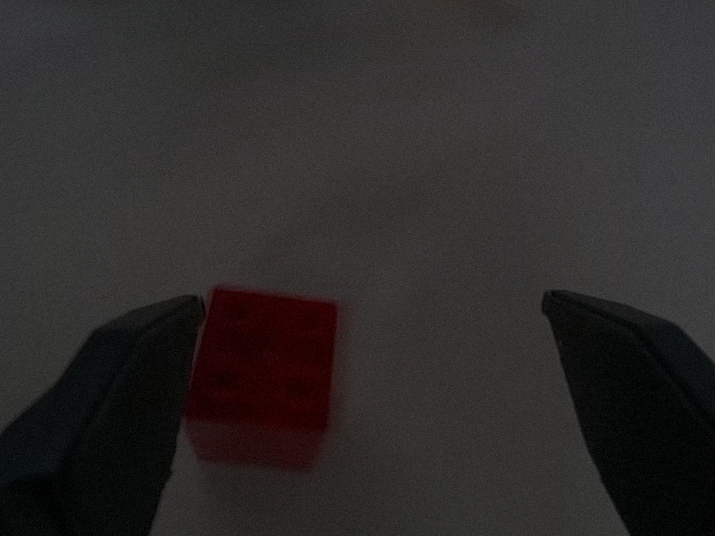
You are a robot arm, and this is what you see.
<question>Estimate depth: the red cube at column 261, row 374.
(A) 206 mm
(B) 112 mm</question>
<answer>(B) 112 mm</answer>
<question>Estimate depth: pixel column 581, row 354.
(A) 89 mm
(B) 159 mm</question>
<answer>(A) 89 mm</answer>
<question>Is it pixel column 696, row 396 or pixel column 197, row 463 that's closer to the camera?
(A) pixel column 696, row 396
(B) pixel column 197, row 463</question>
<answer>(A) pixel column 696, row 396</answer>
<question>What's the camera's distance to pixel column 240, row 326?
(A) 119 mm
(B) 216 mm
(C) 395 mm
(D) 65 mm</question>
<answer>(A) 119 mm</answer>
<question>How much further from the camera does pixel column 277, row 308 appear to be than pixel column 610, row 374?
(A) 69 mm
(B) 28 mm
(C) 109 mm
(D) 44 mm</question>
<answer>(D) 44 mm</answer>
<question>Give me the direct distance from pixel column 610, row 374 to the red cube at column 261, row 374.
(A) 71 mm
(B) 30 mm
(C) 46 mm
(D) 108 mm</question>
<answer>(A) 71 mm</answer>
